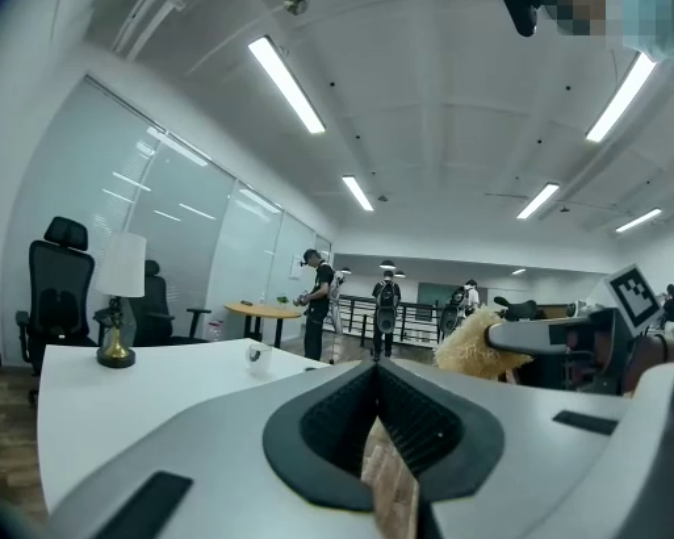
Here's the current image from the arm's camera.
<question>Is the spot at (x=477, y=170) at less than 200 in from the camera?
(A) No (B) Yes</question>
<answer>B</answer>
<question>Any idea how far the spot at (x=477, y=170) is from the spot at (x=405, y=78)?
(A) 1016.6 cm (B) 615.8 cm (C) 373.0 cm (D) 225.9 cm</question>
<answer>D</answer>
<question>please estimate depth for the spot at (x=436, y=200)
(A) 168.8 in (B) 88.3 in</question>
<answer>A</answer>
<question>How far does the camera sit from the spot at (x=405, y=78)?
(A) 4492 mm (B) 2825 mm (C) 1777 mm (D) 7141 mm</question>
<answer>C</answer>
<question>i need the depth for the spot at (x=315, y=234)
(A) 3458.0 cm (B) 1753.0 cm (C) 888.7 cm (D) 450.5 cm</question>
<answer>D</answer>
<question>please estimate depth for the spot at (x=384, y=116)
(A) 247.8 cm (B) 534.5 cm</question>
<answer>A</answer>
